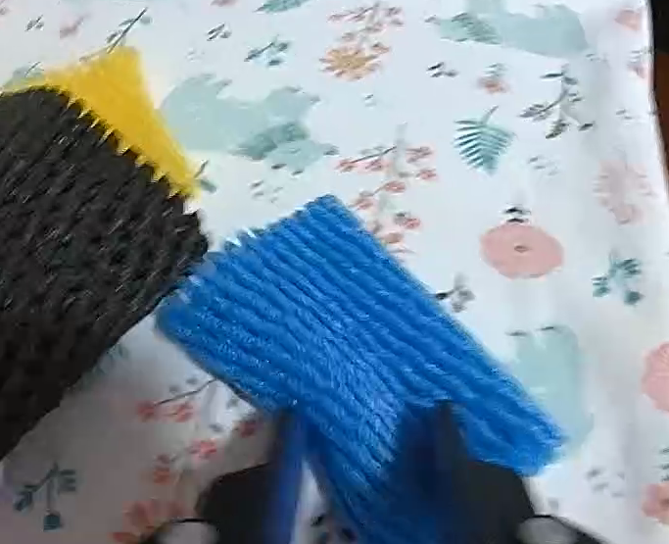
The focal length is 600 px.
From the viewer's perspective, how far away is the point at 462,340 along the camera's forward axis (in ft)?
0.443

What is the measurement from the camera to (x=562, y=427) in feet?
0.437

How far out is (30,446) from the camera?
129mm

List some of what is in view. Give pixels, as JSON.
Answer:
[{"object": "blue foam net", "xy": [335, 333]}]

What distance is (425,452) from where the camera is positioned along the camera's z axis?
0.119m

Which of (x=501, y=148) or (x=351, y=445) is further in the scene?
(x=501, y=148)

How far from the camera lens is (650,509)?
0.117m

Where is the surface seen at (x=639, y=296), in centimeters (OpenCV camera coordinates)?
(8.2, 0.7, 14.9)

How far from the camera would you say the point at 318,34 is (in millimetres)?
222

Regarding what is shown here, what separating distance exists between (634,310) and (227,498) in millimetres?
116

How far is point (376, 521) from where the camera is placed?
4.54 inches

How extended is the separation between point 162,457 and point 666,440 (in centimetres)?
11.9

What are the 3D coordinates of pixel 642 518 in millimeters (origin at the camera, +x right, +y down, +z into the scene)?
(69, 56, 116)

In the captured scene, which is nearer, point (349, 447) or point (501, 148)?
point (349, 447)

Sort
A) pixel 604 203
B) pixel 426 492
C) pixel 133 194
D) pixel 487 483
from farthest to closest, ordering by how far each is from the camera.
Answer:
pixel 604 203, pixel 133 194, pixel 426 492, pixel 487 483

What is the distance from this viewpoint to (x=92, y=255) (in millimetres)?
130

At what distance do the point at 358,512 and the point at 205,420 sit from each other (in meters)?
0.042

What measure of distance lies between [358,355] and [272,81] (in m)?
0.115
